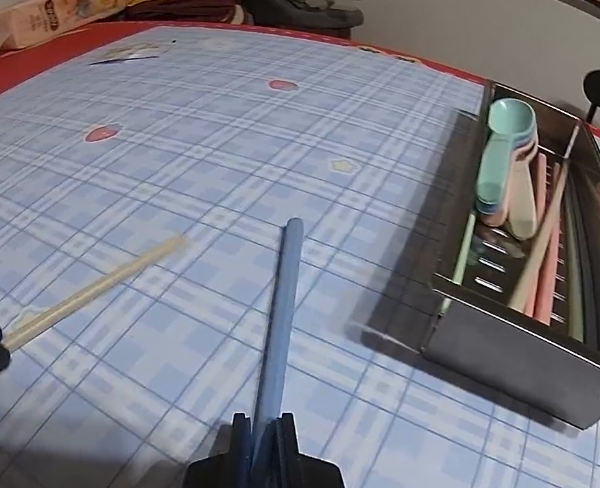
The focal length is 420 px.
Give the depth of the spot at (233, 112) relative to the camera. about 30.9 cm
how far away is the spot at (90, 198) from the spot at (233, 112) about 13.5 cm
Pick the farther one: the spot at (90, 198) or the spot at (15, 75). the spot at (15, 75)
